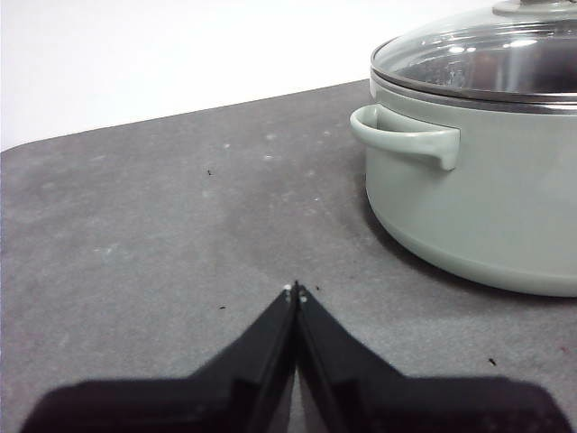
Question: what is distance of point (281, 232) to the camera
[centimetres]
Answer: About 38.3 centimetres from the camera.

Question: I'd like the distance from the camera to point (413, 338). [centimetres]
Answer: Somewhere near 26.2 centimetres.

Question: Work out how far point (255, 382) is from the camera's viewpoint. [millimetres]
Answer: 74 millimetres from the camera.

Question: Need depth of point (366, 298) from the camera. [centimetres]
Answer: That's 29.7 centimetres.

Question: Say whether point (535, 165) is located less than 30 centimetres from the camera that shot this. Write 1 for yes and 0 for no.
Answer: 1

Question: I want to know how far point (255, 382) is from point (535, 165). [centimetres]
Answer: It's about 20.0 centimetres.

